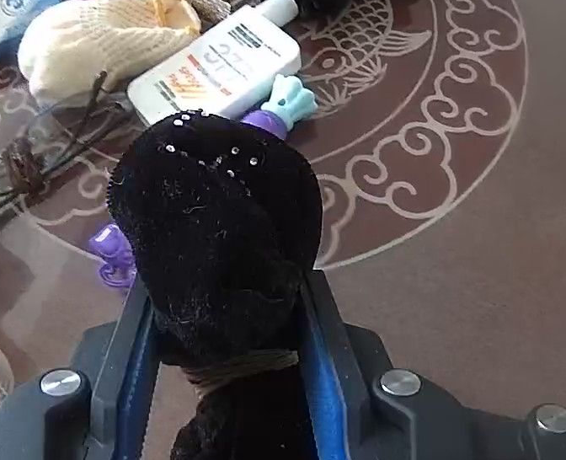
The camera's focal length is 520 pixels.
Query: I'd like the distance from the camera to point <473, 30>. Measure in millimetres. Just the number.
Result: 268
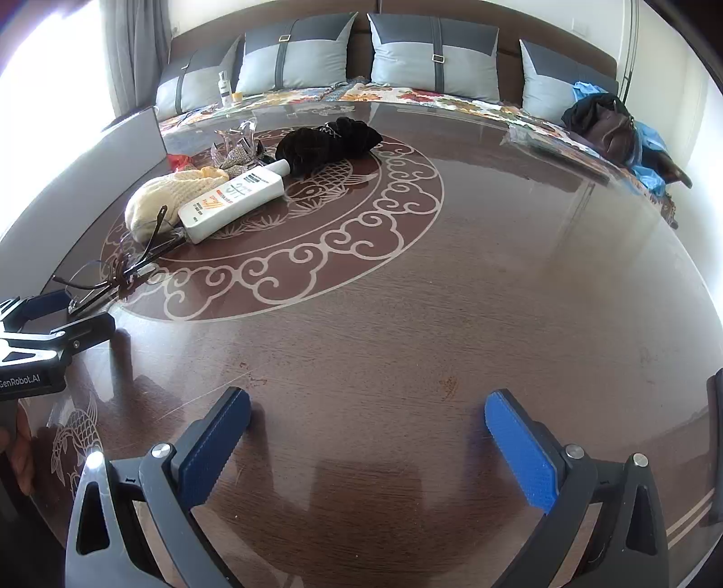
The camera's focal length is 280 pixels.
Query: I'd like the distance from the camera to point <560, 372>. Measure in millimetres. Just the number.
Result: 119
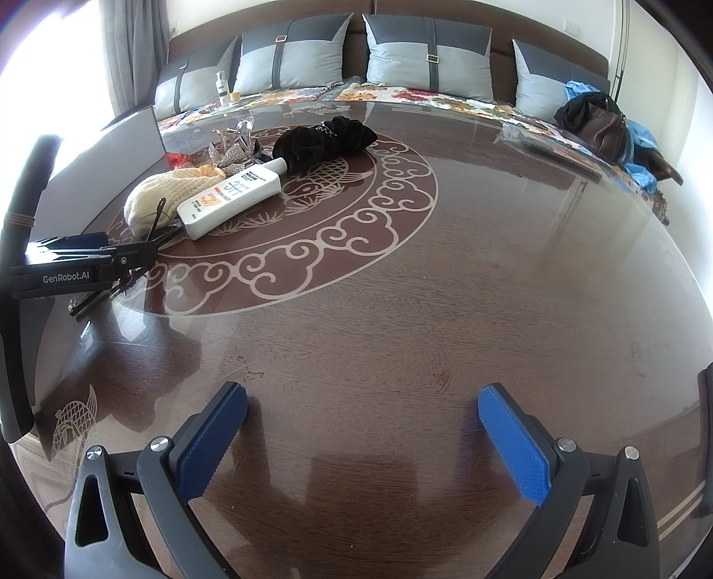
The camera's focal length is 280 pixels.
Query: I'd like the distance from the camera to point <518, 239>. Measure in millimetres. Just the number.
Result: 177
